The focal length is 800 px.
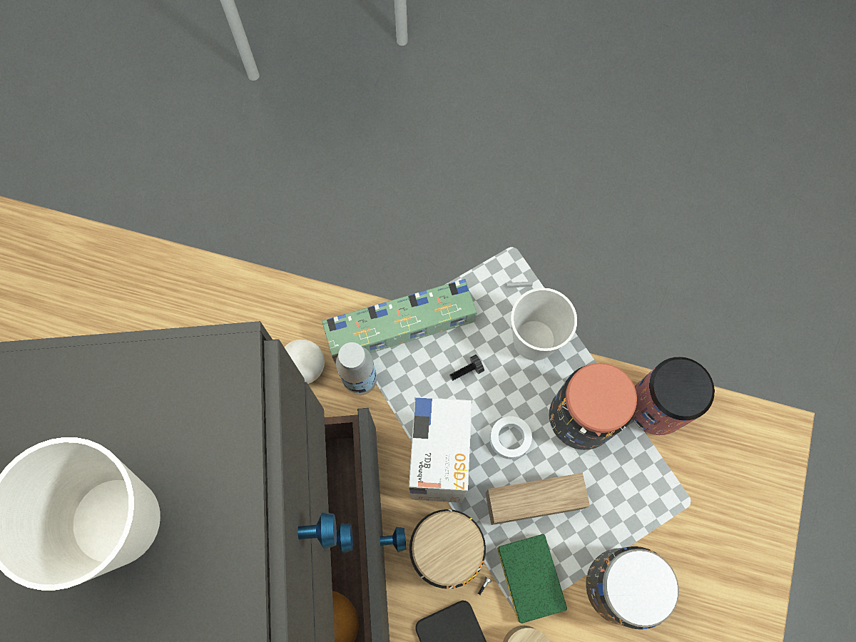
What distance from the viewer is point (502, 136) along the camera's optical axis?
6.328 feet

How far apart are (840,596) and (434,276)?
3.506 feet

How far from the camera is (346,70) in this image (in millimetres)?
1985

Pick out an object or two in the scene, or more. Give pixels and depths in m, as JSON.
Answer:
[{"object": "bottle", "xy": [356, 369], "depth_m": 0.916}, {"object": "ball", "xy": [307, 358], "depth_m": 0.975}]

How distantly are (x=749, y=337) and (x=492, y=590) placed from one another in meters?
1.085

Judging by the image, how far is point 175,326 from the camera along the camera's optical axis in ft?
3.428

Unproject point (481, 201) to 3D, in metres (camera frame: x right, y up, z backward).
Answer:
(0.125, 0.280, -1.877)

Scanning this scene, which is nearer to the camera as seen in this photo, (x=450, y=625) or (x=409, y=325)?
(x=450, y=625)

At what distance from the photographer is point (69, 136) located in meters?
1.930

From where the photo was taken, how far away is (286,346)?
99.1 centimetres

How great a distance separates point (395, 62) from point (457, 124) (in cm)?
23.2

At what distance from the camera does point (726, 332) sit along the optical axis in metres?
1.781

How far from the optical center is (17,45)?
200.7 centimetres

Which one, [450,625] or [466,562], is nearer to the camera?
[466,562]

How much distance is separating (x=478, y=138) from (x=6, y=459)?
5.002ft

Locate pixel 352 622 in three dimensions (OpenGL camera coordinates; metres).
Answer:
(-0.083, -0.330, -0.878)

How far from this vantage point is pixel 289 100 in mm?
1959

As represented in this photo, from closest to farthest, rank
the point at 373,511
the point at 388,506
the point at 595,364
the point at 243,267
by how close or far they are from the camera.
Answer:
1. the point at 373,511
2. the point at 595,364
3. the point at 388,506
4. the point at 243,267
